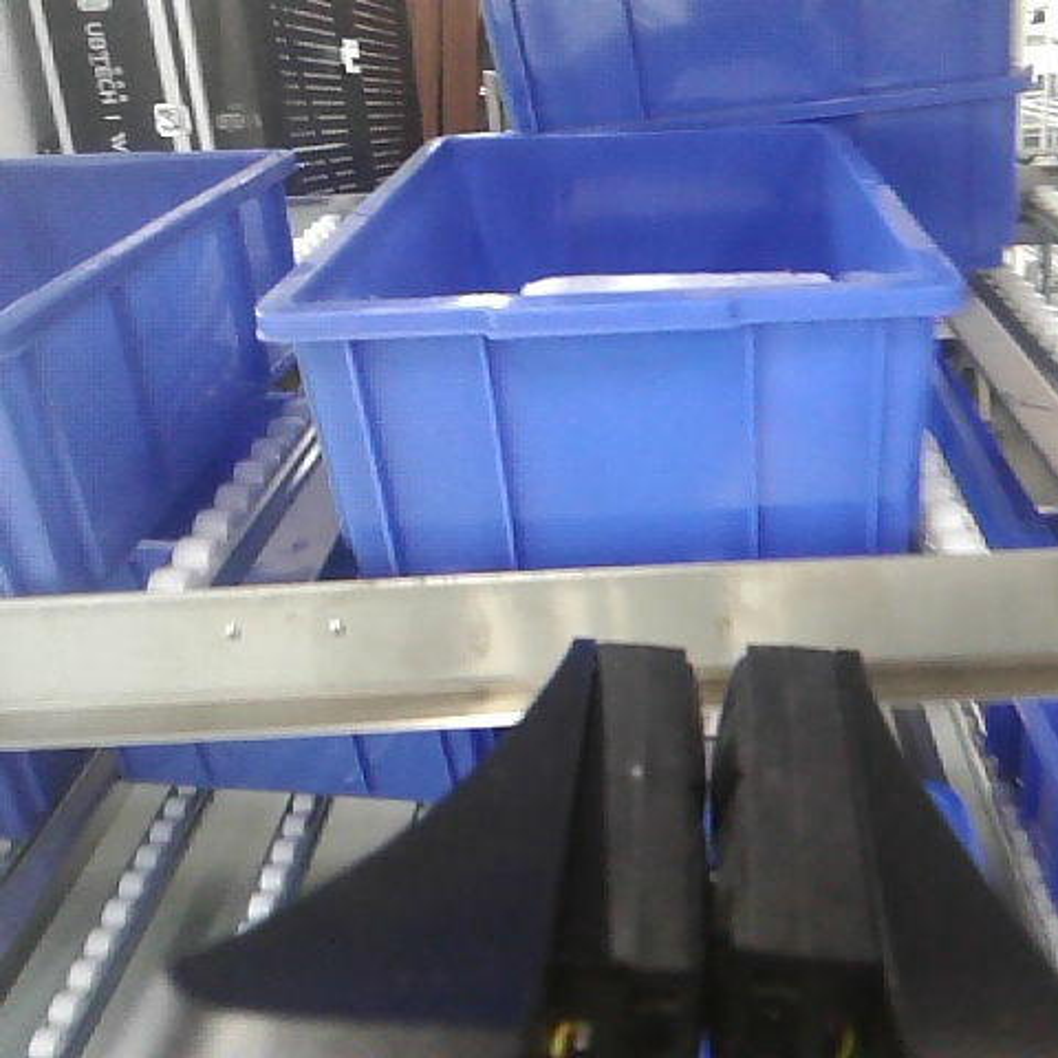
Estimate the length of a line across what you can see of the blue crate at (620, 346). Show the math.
Real size ≈ 31.4 cm
Edges: (300, 361), (932, 333)
Apparent size = √((932 - 300)² + (361 - 333)²) = 633 px
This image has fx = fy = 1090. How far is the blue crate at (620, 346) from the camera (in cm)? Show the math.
Depth = focal length · real size / apparent size = 1090 · 31.4 / 633 = 54.1 cm
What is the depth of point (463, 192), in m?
0.915
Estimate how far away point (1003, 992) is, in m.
0.069
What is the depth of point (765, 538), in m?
0.595
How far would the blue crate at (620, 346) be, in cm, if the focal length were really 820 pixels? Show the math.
Depth = focal length · real size / apparent size = 820 · 31.4 / 633 = 40.7 cm
